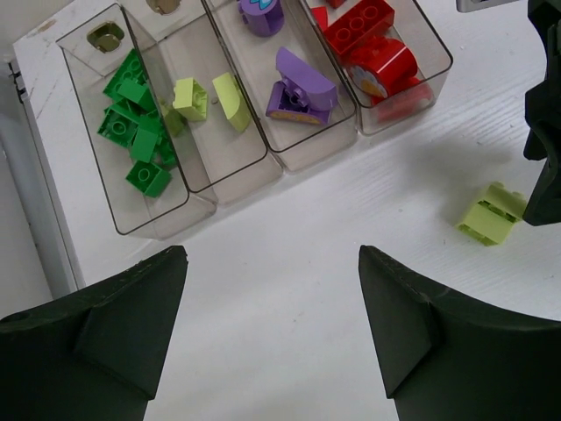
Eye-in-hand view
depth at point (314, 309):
312 millimetres.
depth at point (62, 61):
435 millimetres.
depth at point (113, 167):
339 millimetres.
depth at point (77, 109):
418 millimetres.
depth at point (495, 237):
262 millimetres.
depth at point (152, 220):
299 millimetres.
